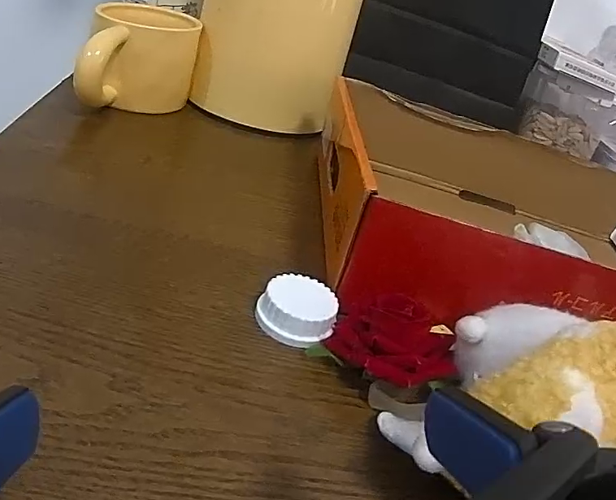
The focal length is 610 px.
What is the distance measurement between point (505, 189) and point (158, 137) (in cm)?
30.6

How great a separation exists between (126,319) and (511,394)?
0.568 ft

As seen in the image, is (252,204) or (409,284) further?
(252,204)

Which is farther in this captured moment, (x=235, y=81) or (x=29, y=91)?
(x=29, y=91)

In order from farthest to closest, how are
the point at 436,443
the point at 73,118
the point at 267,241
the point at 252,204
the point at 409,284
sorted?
the point at 73,118 > the point at 252,204 > the point at 267,241 > the point at 409,284 > the point at 436,443

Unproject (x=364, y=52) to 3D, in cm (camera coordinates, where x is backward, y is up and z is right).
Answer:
(-63.7, 21.4, 6.5)

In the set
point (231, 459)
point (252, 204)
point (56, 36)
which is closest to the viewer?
point (231, 459)

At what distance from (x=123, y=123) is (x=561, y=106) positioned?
1.604 ft

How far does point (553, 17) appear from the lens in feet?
2.37

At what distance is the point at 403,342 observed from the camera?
10.58 inches

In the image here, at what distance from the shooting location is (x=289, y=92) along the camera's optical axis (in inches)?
20.00

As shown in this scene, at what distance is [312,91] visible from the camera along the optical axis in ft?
1.70

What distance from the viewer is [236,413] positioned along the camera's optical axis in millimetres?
242

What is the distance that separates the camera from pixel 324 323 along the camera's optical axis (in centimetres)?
29.1

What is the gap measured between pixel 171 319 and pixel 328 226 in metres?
0.13

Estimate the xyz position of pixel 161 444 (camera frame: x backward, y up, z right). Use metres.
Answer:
(-0.217, -0.074, -0.054)

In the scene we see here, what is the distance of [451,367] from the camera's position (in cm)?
27.6

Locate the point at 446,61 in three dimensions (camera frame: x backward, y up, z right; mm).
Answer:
(-640, 207, 157)

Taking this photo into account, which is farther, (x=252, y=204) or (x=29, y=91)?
(x=29, y=91)

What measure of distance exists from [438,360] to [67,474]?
0.554 ft

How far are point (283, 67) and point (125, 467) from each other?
14.84 inches

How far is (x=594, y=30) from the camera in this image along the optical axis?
727 millimetres

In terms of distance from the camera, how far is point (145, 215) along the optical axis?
353mm
